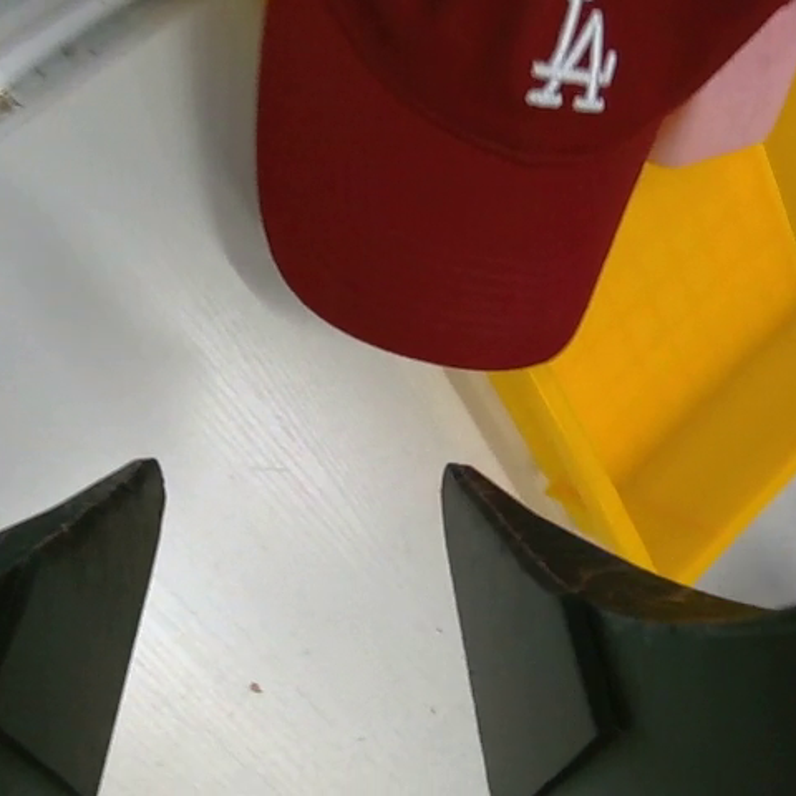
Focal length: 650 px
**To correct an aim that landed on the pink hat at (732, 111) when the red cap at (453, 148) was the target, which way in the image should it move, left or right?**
left

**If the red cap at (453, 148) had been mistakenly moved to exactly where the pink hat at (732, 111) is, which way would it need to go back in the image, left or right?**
left

